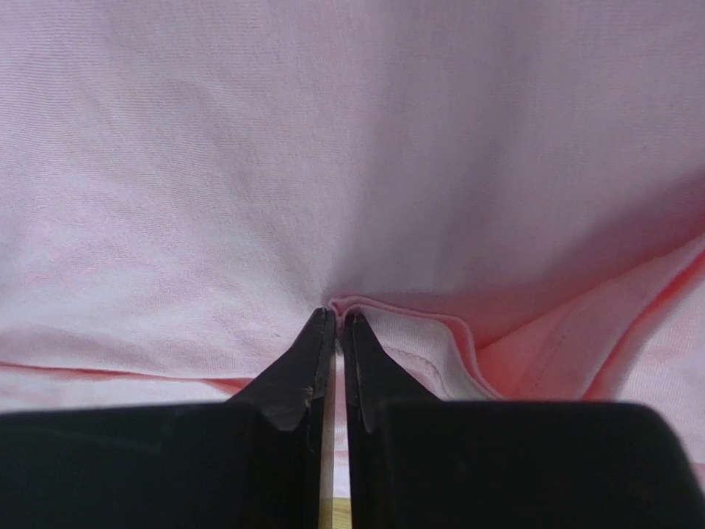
camera range to pixel (423, 103) ... 0.10m
pixel (423, 103) ↔ pixel (1, 173) distance ... 0.12m
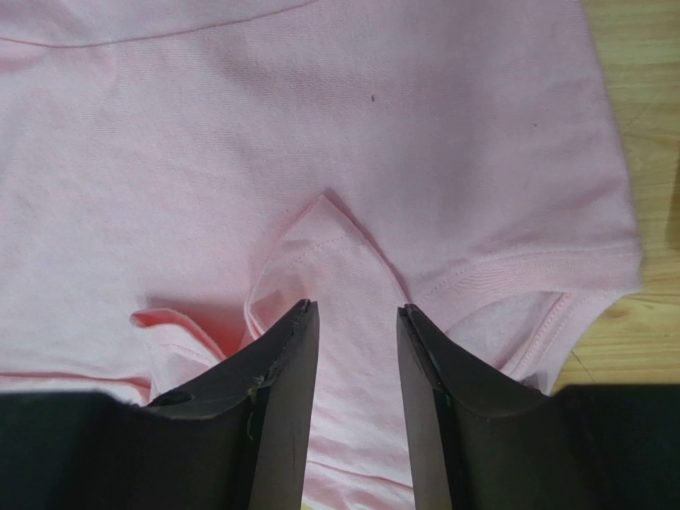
camera range to pixel (16, 106) ... 0.18m
pixel (515, 129) ↔ pixel (306, 343) distance ... 0.10m
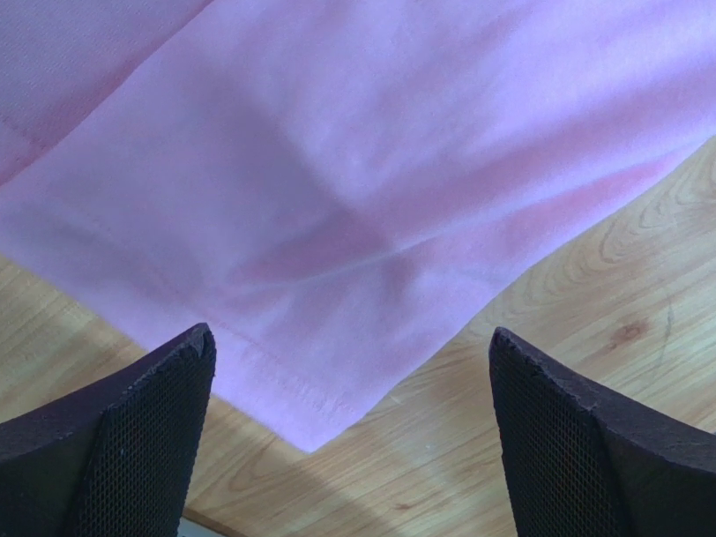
camera range to pixel (403, 467) ... 0.25m
pixel (704, 18) ↔ pixel (673, 82) distance ... 0.02m
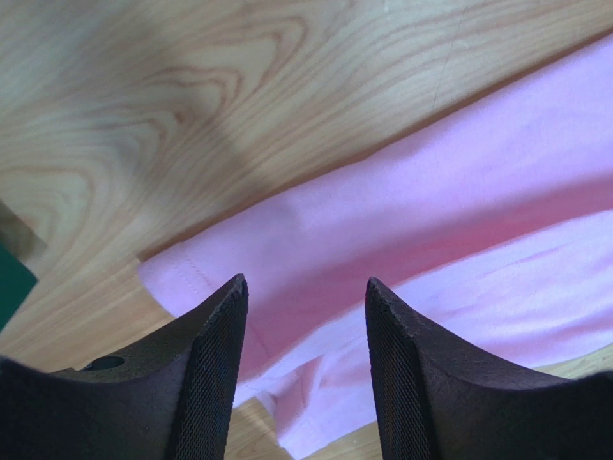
camera range to pixel (85, 22) ... 0.13m
pixel (85, 22) ↔ pixel (487, 309) distance ... 0.24m
